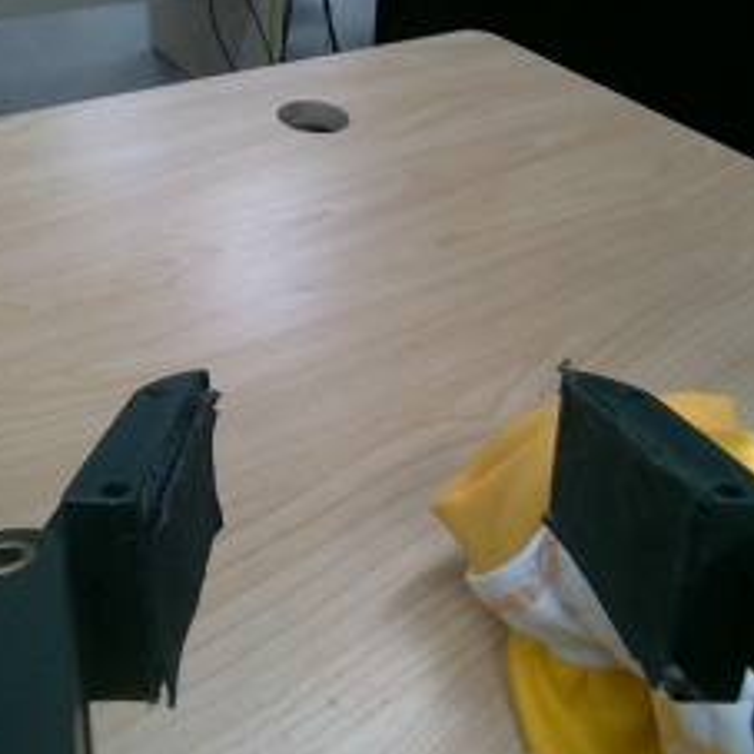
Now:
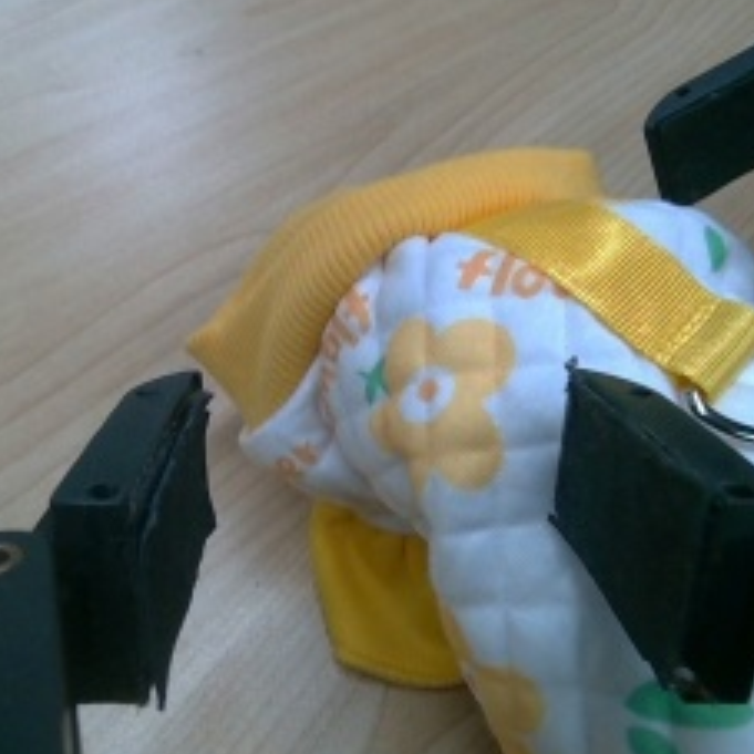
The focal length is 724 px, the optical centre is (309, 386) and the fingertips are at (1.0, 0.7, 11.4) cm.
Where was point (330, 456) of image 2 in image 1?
[546, 596]
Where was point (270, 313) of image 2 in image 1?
[513, 489]
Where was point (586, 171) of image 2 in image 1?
[731, 412]
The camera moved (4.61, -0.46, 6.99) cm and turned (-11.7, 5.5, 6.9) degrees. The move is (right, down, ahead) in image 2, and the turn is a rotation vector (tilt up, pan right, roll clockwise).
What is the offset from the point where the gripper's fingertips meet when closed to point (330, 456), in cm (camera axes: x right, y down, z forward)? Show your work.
In image 1: (546, 596)
Lens distortion: small
With the camera's turn undone = (546, 596) rotated by (11.7, -5.5, -6.9) degrees = (478, 416)
Shift in x = 478 - 330 = 148 px
Pixels from centre = 478 - 309 = 169 px
Depth = (focal length · move right - pixels from centre · move ahead) / shift = (724 · 4.61 - 169 · 6.99) / 148 = (3337.64 - 1181.31) / 148 = 2156.33 / 148 = 14.6 cm
Right of the camera = (x - centre x) · depth / focal length = (330 - 309) · 14.6 / 724 = 0.4 cm
Down from the camera = (y - centre y) · depth / focal length = (456 - 386) · 14.6 / 724 = 1.4 cm
Offset = (right, down, depth) - fingertips = (0.4, 1.4, 14.6) - (1.0, 0.7, 11.4) = (-0.6, 0.7, 3.2) cm
Between the fingers? no
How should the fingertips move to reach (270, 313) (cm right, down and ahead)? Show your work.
In image 1: (513, 489)
Lens distortion: small
With the camera's turn undone = (513, 489) rotated by (11.7, -5.5, -6.9) degrees = (441, 320)
Shift in x = 441 - 270 = 171 px
Pixels from centre = 441 - 309 = 132 px
Depth = (focal length · move right - pixels from centre · move ahead) / shift = (724 · 4.61 - 132 · 6.99) / 171 = (3337.64 - 922.68) / 171 = 2414.96 / 171 = 14.1 cm
Right of the camera = (x - centre x) · depth / focal length = (270 - 309) · 14.1 / 724 = -0.8 cm
Down from the camera = (y - centre y) · depth / focal length = (313 - 386) · 14.1 / 724 = -1.4 cm
Offset = (right, down, depth) - fingertips = (-0.8, -1.4, 14.1) - (1.0, 0.7, 11.4) = (-1.8, -2.1, 2.7) cm
Between the fingers? no
